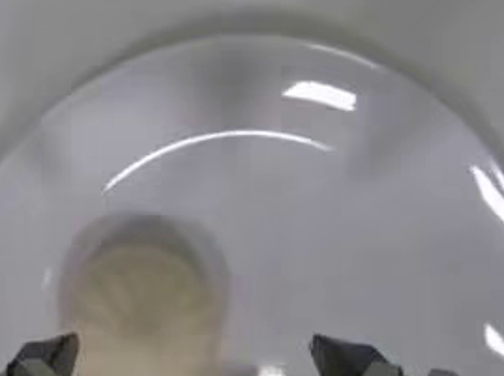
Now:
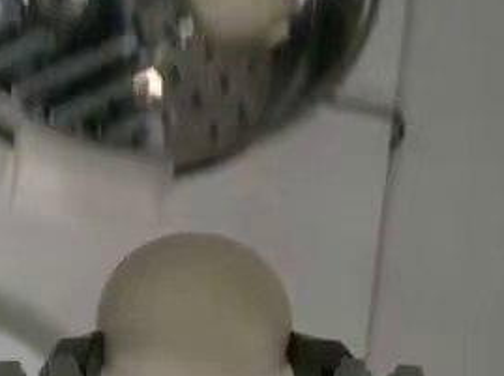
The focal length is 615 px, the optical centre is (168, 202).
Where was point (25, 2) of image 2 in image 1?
out of view
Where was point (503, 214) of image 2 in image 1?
out of view
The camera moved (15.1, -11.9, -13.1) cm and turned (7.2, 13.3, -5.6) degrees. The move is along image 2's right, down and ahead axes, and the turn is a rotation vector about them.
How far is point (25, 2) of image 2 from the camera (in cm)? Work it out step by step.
In image 1: out of view, so can't triangulate
Depth ~ 37.4 cm
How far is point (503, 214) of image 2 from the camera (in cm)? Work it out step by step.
In image 1: out of view, so can't triangulate
Depth ~ 47.7 cm
